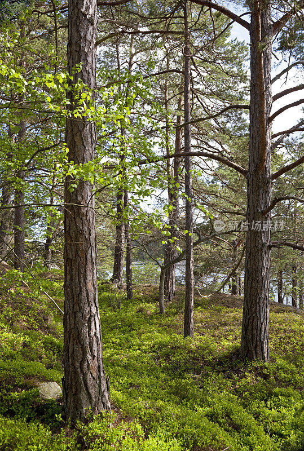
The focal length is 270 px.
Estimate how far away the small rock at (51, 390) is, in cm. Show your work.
Edges: (39, 390), (61, 390)
Actual span ≈ 37.8 cm
Apparent span = 61 − 39 = 22 px
Depth = focal length × actual span ÷ apparent span = 270 × 37.8 ÷ 22 = 463.9 cm
